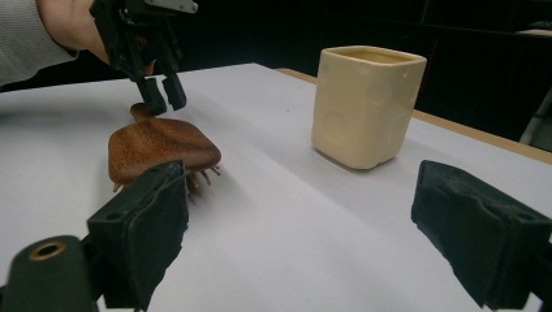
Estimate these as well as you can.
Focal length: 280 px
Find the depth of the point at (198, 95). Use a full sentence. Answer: The distance between the camera and the point at (198, 95) comes out to 478 mm.
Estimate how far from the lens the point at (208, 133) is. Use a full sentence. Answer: The point at (208, 133) has a depth from the camera of 357 mm.
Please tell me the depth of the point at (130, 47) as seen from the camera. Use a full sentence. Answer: In camera coordinates, the point at (130, 47) has a depth of 293 mm.
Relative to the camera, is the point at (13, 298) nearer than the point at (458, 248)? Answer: Yes
